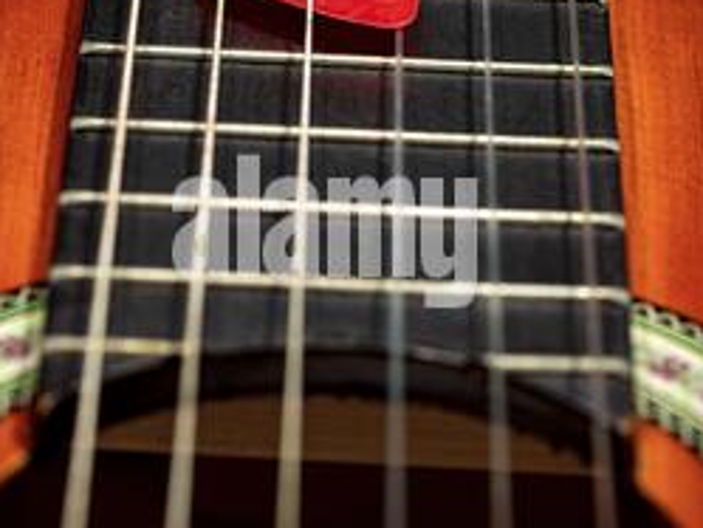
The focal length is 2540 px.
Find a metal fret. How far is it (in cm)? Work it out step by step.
Pixel: (489, 360)
Edge pixels: (43, 343), (625, 365)
Span in pixels = sqrt((625 - 43)**2 + (365 - 343)**2) = 582 px
Actual span ~ 6.2 cm
Distance from the camera = focal length * actual span / span in pixels = 2540 * 6.2 / 582 = 27.1 cm
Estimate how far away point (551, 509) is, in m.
0.274
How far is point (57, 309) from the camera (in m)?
0.275
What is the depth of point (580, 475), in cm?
27.1
